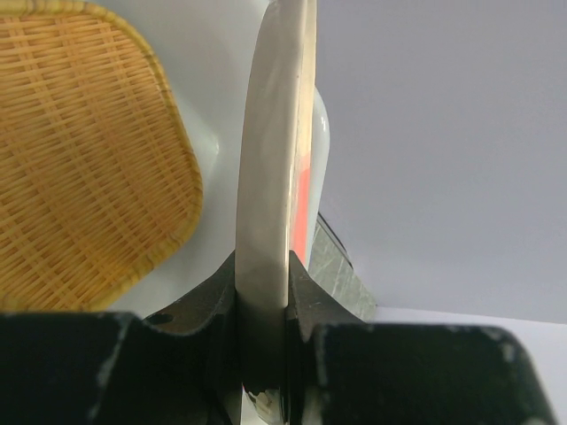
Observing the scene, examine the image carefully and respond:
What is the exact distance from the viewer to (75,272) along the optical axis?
0.235m

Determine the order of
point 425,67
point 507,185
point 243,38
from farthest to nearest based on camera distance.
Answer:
point 507,185 > point 425,67 > point 243,38

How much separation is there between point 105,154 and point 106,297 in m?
0.106

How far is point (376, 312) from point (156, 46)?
0.939 meters

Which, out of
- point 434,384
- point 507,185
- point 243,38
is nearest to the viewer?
point 434,384

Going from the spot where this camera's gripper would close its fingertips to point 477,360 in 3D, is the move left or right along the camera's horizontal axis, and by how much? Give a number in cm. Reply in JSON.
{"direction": "right", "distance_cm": 2.4}

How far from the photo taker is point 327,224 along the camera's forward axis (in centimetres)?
69.9

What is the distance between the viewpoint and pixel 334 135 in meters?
0.456

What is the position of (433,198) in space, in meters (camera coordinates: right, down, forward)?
(0.231, -0.024, 0.527)

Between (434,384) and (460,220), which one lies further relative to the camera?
(460,220)

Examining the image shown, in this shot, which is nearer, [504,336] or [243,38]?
[504,336]

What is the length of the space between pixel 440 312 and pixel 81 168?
38.67 inches

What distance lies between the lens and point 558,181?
0.422m

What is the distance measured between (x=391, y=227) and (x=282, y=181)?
0.589 m

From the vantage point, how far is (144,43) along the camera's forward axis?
276mm

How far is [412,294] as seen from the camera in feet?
2.994

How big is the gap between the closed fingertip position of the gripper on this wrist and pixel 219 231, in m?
0.210

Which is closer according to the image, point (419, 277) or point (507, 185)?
point (507, 185)

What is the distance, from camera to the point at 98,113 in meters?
0.253

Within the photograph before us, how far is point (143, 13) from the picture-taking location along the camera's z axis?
269 millimetres

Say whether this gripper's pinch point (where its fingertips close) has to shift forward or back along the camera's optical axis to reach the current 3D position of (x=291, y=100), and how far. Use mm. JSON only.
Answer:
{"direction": "back", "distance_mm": 57}

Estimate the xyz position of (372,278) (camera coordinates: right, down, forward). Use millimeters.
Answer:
(231, 163, 888)

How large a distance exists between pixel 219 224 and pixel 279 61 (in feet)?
0.897

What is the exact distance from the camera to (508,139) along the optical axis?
0.384m

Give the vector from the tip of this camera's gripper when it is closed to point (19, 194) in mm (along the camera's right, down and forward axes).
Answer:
(-154, -30, 59)

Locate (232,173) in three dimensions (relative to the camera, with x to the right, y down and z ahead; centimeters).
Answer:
(-5.5, -4.6, 38.2)

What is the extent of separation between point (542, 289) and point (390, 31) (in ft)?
2.208
